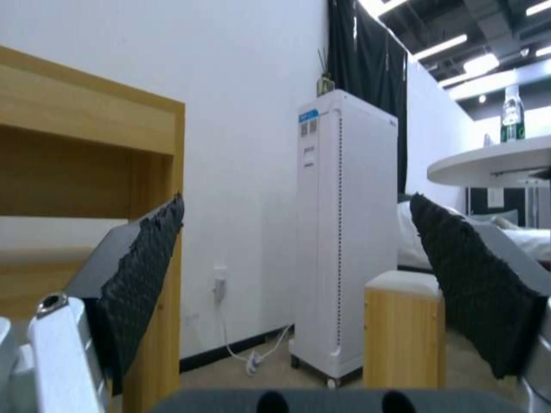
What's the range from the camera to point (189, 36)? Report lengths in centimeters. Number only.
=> 133.3
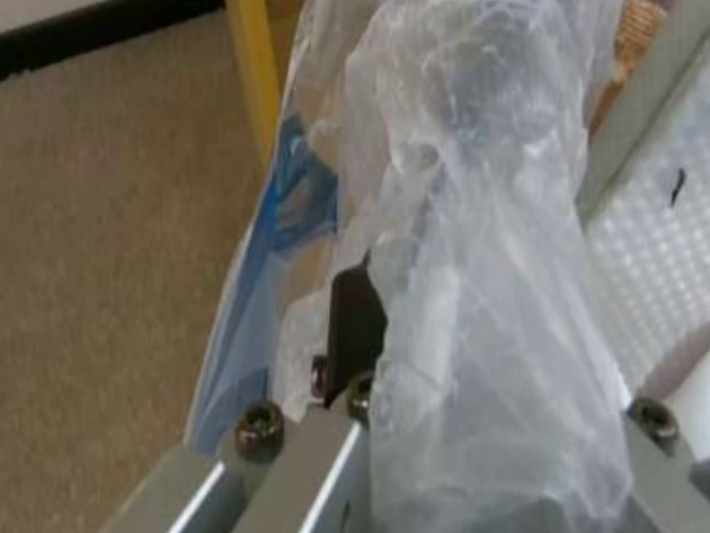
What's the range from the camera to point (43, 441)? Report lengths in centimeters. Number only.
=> 49.1
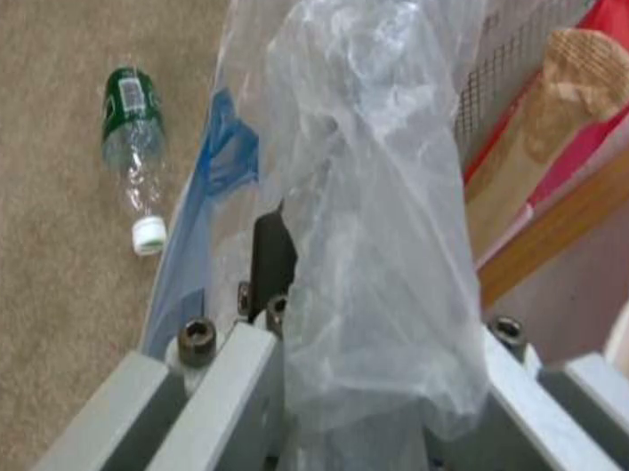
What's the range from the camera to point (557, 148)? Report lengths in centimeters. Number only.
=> 12.5
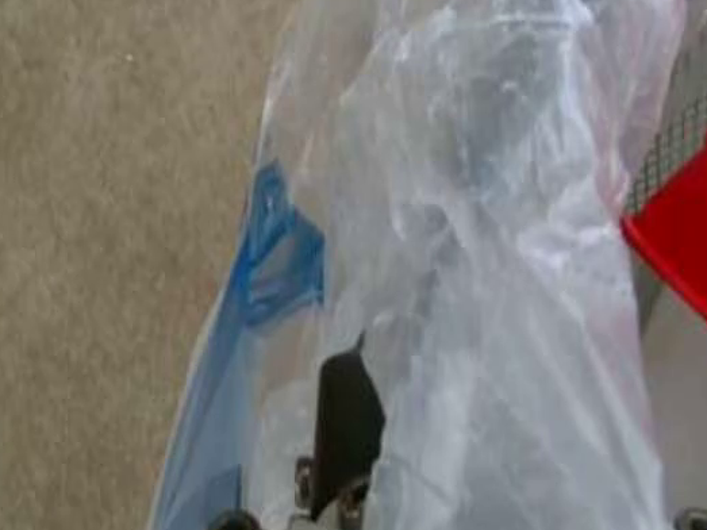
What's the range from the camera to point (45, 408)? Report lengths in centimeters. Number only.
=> 38.3
